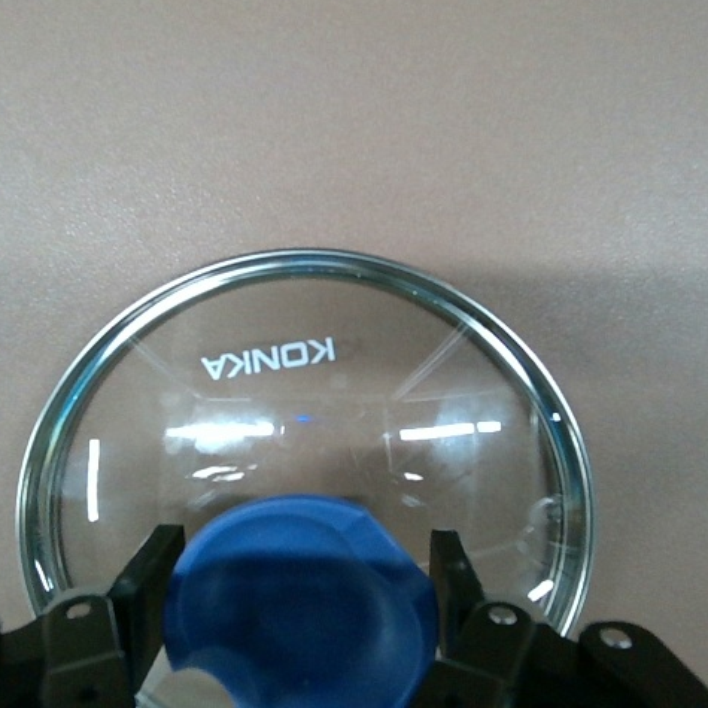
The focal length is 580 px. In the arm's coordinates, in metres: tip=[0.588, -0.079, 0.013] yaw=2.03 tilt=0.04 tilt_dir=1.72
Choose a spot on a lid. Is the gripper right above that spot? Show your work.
Lid: pixel (336, 373)
Where the gripper would land: (306, 575)
Error right in the picture ≈ 0.010 m
Error up in the picture ≈ 0.055 m
Picture right, in the arm's axes = (cos(yaw), sin(yaw)) = (cos(2.03), sin(2.03)) = (-0.443, 0.896)
Picture up, in the arm's axes = (-sin(yaw), cos(yaw)) = (-0.896, -0.443)
Move = error right · picture right + error up · picture up = 0.010 · (-0.443, 0.896) + 0.055 · (-0.896, -0.443) = (-0.054, -0.015) m
New position = tip + move = (0.588, -0.079) + (-0.054, -0.015) = (0.534, -0.094) m
Distance to move = √((-0.054)² + (-0.015)²) = 0.056 m
Lined up (within 0.02 m)? 0.056 ≥ 0.02, so no
